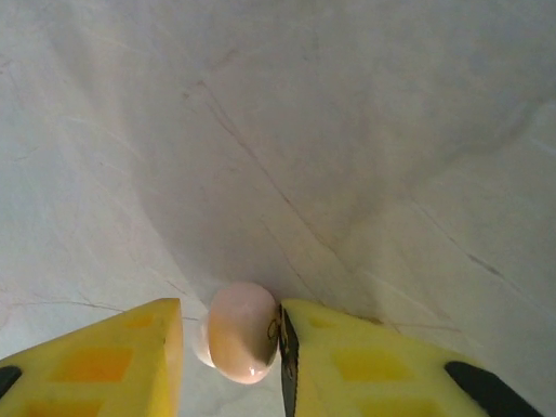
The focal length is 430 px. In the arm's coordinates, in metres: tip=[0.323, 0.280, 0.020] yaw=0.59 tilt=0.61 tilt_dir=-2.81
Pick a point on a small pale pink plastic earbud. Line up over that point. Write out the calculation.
Small pale pink plastic earbud: at (243, 331)
Going straight down, the gripper lands at: (230, 321)
Offset right in the image: about 0.004 m
Offset up in the image: about -0.001 m
Image right, in the arm's axes = (cos(yaw), sin(yaw)) = (cos(0.59), sin(0.59)) = (0.831, 0.556)
Image up, in the arm's axes = (-sin(yaw), cos(yaw)) = (-0.556, 0.831)
Move = offset right * image right + offset up * image up = 0.004 * (0.831, 0.556) + (-0.001) * (-0.556, 0.831) = (0.004, 0.001) m
Goal = tip + move = (0.323, 0.280) + (0.004, 0.001) = (0.327, 0.281) m
Distance to move = sqrt(0.004^2 + 0.001^2) = 0.004 m
Already lined up (within 0.02 m)? 0.004 < 0.02, so yes
